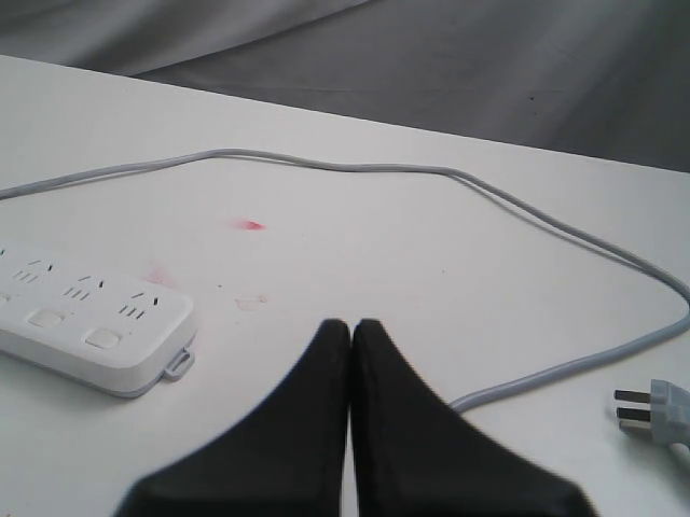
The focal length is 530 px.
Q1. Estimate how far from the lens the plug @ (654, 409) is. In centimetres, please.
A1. Maybe 28.9 centimetres.

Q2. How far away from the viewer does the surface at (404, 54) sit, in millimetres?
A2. The depth is 1101 millimetres.

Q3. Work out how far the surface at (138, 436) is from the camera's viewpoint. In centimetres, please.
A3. Roughly 29.3 centimetres from the viewpoint.

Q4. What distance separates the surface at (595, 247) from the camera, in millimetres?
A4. Maybe 490 millimetres.

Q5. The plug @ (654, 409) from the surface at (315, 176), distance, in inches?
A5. 15.1 inches or so.

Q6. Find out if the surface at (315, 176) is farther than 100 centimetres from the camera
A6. No.

